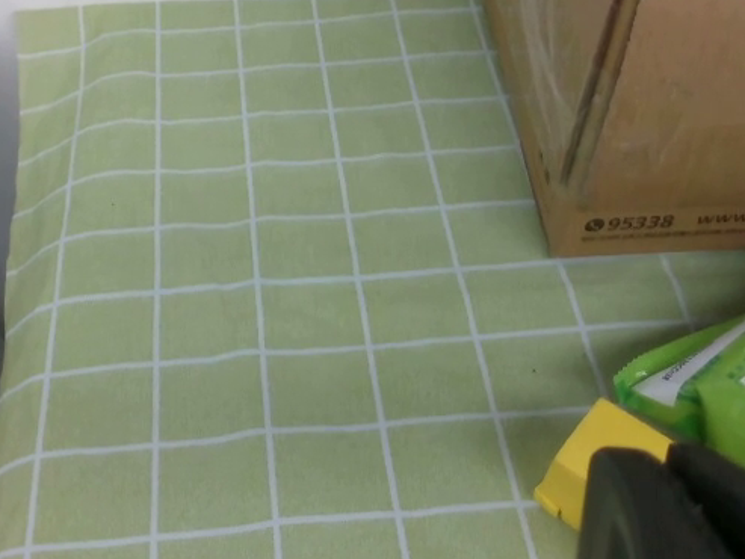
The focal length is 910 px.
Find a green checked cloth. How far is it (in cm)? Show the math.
Pixel: (272, 287)
Endpoints: (5, 312), (738, 312)
Apparent size = 738 - 5 = 733 px
Real size ≈ 35.8 cm
Distance from the camera = focal length · real size / apparent size = 910 · 35.8 / 733 = 44.4 cm
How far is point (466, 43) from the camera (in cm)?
57.2
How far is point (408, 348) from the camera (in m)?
0.42
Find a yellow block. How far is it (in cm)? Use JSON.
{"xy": [597, 429], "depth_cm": 35.4}
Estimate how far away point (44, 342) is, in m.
0.43
